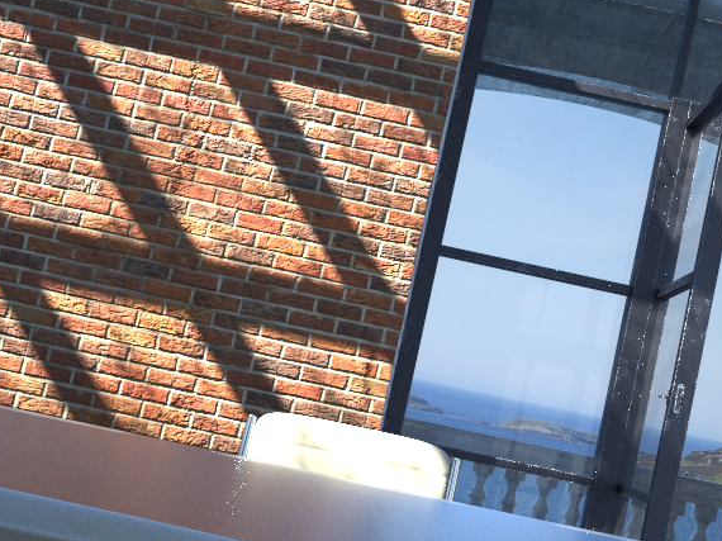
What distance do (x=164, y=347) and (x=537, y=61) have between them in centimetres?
202

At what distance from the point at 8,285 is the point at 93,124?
0.70 m

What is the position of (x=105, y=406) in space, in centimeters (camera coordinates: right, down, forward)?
(-97, 52, 433)

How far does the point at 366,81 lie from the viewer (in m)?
4.44

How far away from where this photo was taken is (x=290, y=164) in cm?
441

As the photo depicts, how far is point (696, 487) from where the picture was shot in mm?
7851

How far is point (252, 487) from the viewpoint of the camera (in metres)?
1.90

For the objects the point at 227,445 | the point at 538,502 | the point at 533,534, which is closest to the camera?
the point at 533,534

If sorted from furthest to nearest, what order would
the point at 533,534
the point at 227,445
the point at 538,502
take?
the point at 538,502, the point at 227,445, the point at 533,534

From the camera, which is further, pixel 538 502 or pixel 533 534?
pixel 538 502

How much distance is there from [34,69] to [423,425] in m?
2.09

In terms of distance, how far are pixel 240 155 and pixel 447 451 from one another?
1481 mm

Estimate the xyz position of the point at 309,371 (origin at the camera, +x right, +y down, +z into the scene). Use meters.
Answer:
(-0.19, 0.39, 4.31)

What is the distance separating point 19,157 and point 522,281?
2.08m

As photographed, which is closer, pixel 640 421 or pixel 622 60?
pixel 640 421

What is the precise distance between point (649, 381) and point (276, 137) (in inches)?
70.4

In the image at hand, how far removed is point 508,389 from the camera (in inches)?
186

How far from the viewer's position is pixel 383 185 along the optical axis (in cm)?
438

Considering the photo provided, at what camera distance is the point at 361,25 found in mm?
4470

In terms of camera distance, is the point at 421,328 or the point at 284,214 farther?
the point at 421,328

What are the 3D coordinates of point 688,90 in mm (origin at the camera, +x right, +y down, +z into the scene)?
(1427, -785, 4855)

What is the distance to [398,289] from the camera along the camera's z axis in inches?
170

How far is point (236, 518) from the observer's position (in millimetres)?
1435
